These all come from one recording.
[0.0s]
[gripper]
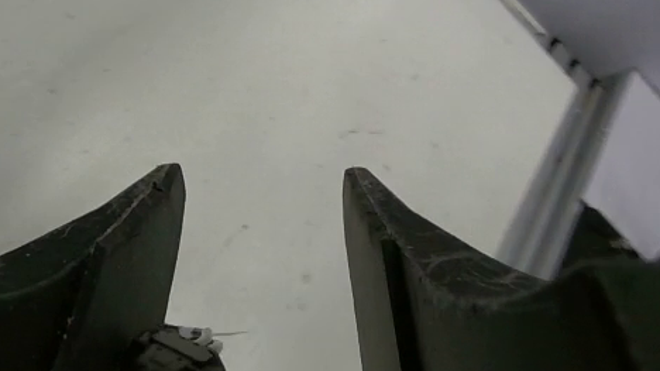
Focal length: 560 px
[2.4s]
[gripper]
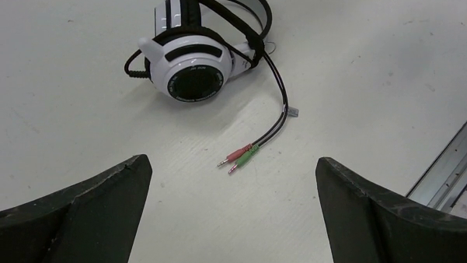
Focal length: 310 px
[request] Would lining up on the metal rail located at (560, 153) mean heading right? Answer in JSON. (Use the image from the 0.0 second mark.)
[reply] {"answer": true}
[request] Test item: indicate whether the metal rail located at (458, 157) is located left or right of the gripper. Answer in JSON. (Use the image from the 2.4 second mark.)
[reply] {"answer": "right"}
